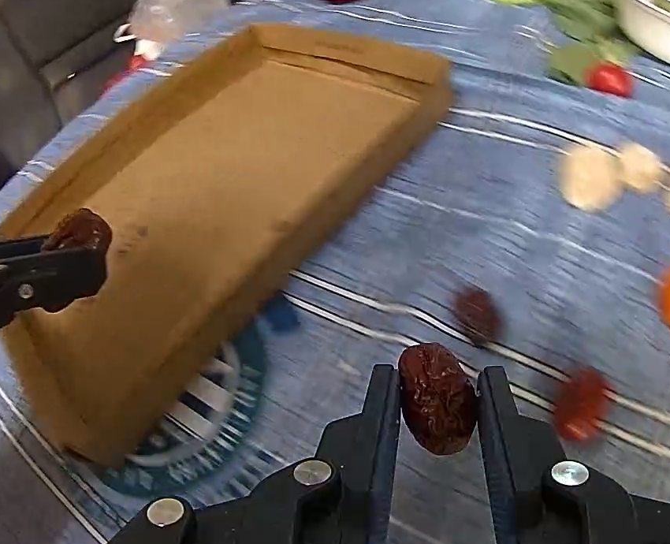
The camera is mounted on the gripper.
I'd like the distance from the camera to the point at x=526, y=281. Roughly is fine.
About 22 cm.
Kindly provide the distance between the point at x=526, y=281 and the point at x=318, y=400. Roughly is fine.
About 11 cm.
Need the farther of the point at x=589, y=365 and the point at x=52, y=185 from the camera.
The point at x=52, y=185.
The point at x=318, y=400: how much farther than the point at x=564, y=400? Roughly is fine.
About 4 cm.
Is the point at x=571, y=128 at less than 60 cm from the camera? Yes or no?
Yes.
